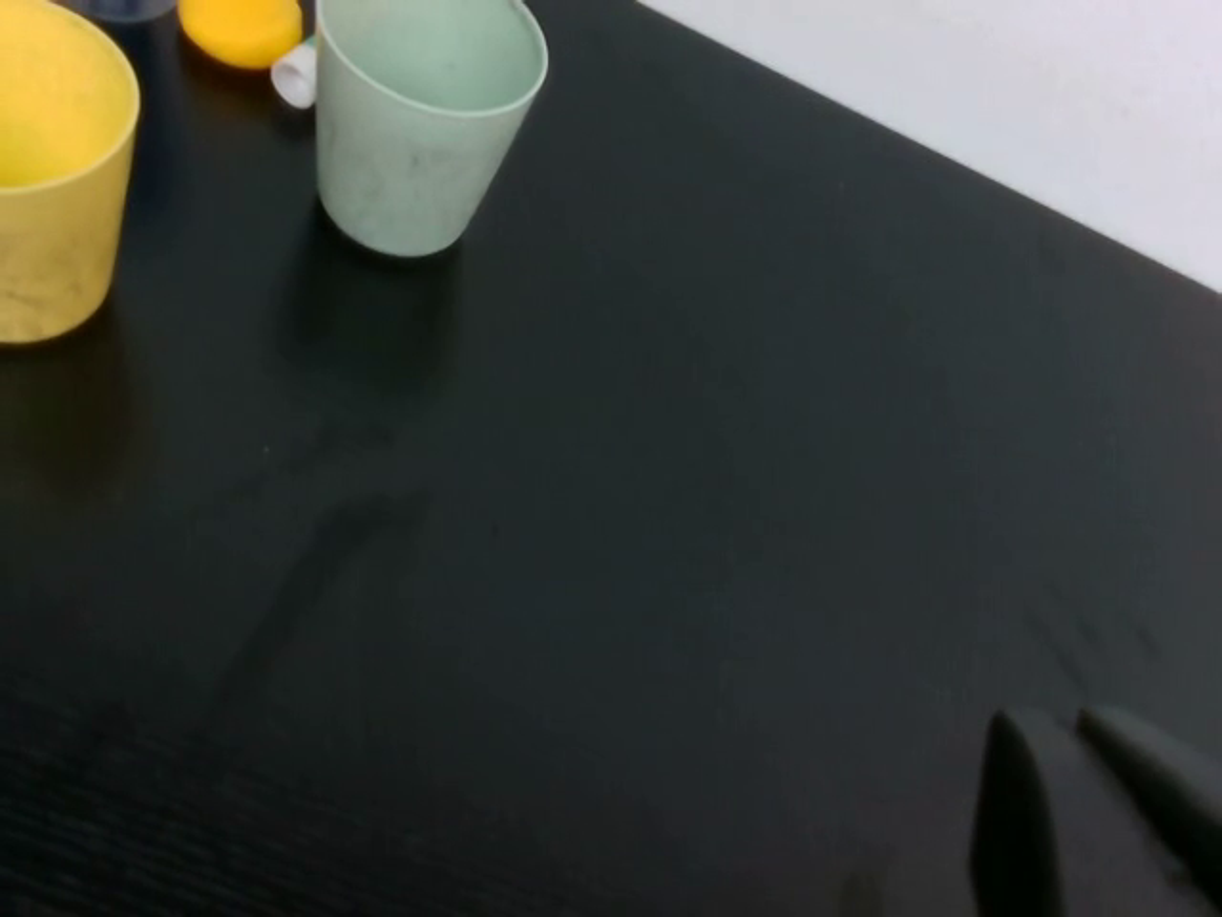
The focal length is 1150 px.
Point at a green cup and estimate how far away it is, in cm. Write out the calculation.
Pixel: (422, 113)
Edge pixels: (316, 128), (520, 128)
Apparent size = 520 - 316 = 204 px
Real size: about 7.4 cm
Depth = focal length * real size / apparent size = 1150 * 7.4 / 204 = 41.7 cm
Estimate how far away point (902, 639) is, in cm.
44.9
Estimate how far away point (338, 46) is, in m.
0.422
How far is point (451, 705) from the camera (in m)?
0.372
